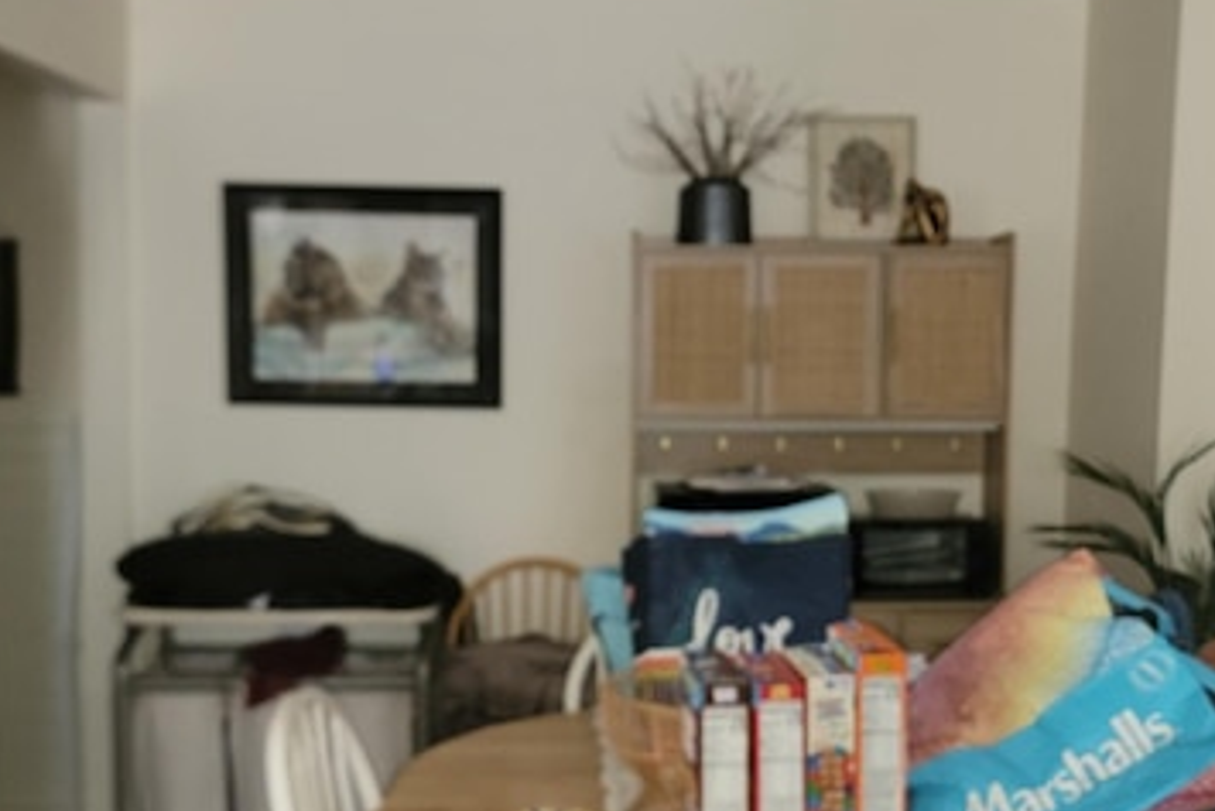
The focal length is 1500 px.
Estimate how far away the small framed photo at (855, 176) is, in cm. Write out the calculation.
Endpoints: (861, 116), (861, 237)
Real size ~ 31.6 cm
Apparent size = 237 - 116 = 121 px
Depth = focal length * real size / apparent size = 1500 * 31.6 / 121 = 391.7 cm
